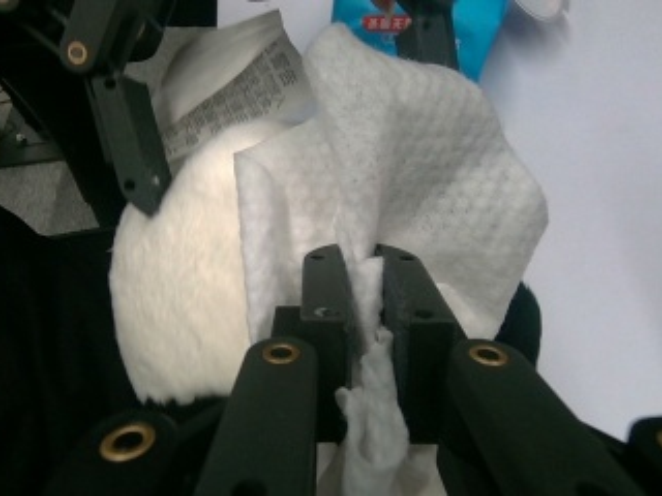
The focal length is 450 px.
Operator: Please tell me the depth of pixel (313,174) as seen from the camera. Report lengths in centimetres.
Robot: Pixel (313,174) sits about 10.9 cm away.
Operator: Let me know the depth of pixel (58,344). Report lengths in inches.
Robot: 12.4 in from the camera.
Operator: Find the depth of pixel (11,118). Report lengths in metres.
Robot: Roughly 1.312 m.
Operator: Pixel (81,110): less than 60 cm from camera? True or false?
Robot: True
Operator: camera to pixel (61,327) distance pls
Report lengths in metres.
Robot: I'd say 0.323 m.
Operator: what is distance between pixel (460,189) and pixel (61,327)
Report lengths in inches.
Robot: About 12.6 in apart.
